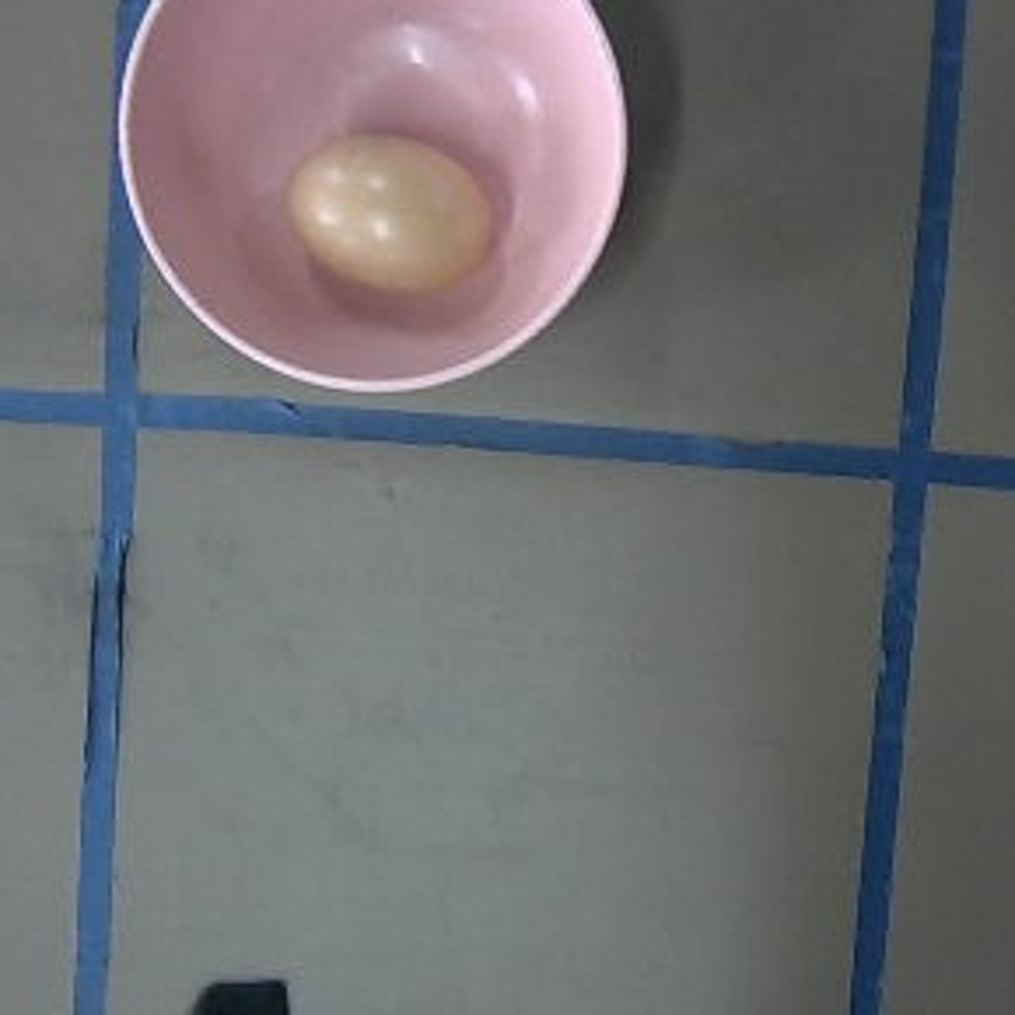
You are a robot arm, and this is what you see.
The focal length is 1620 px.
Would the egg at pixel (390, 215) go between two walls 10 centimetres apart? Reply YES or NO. YES
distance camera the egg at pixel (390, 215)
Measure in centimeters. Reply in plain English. The egg at pixel (390, 215) has a depth from the camera of 44.8 centimetres.
